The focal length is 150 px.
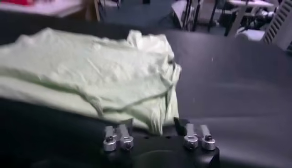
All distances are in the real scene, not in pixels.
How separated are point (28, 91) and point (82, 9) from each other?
3.672 feet

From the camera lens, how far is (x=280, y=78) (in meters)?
0.434

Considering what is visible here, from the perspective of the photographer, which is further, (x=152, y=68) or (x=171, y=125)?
(x=152, y=68)

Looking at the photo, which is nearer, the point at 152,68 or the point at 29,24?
the point at 152,68

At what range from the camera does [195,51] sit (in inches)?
21.27

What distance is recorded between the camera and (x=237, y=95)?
370 millimetres

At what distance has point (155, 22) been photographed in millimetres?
3398

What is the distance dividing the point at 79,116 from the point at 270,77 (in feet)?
1.706

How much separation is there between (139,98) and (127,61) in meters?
0.164

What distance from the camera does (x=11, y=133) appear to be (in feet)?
0.911

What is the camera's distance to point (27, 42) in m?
0.514

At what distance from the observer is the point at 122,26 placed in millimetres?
699

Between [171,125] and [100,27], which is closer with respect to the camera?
[171,125]

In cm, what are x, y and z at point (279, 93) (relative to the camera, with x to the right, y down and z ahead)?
(34.0, 1.8, 38.3)

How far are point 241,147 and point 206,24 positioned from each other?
366.0 cm

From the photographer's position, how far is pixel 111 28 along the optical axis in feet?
2.227

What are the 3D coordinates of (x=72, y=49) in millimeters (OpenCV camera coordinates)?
(-247, -123, 492)

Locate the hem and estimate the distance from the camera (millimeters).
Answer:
(155, 119), 275 millimeters
